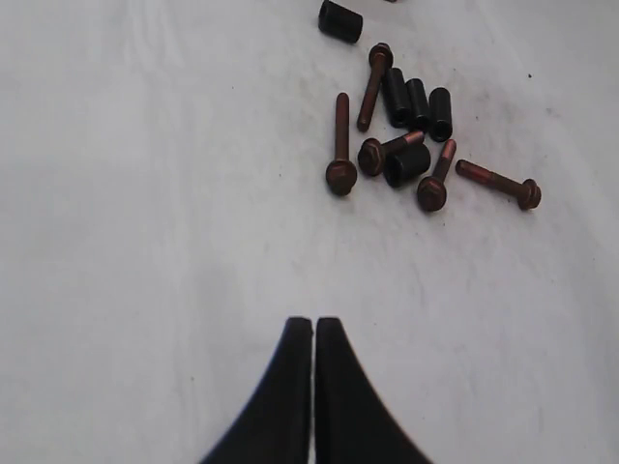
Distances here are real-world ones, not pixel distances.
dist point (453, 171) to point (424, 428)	148 millimetres
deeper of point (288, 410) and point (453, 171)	point (453, 171)
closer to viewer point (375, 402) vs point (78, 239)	point (375, 402)
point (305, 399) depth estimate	85 millimetres
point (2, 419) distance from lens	146 millimetres
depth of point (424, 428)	199 millimetres
